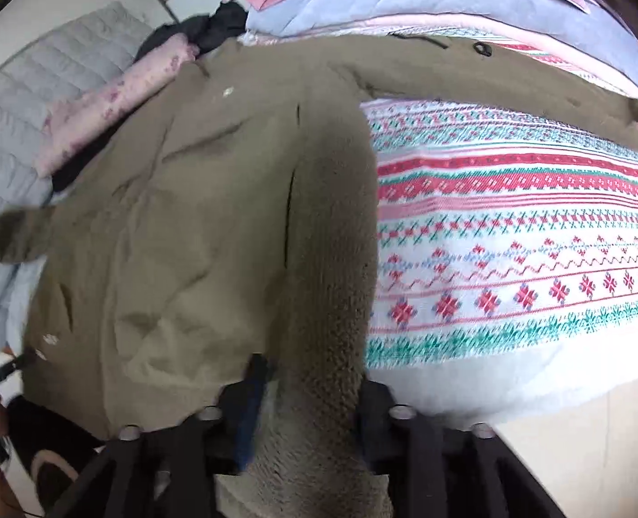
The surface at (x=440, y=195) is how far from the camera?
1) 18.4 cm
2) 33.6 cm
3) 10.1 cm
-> 1
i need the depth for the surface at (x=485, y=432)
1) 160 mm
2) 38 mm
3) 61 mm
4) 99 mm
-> 3
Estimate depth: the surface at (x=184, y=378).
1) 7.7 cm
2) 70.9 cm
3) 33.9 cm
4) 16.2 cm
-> 4
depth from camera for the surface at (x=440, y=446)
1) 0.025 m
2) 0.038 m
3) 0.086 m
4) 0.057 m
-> 4
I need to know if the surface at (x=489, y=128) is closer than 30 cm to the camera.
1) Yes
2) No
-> 1
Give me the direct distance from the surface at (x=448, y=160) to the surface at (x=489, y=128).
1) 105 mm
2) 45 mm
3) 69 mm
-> 3
